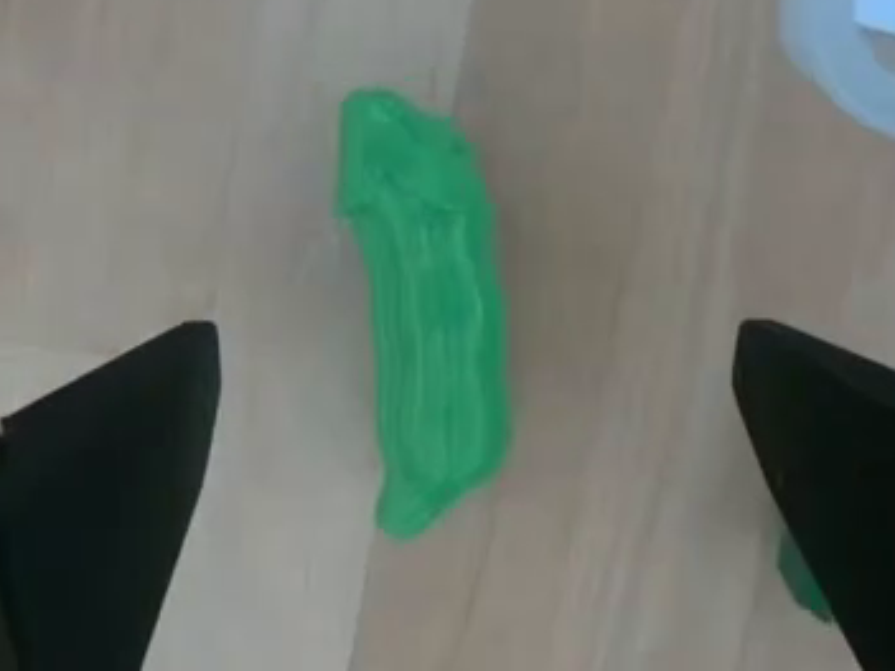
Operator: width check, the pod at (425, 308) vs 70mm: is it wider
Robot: No.
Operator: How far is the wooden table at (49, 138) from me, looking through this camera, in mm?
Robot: Roughly 187mm.
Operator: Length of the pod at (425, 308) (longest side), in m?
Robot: Roughly 0.094m.
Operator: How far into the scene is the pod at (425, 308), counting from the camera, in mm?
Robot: Roughly 180mm.
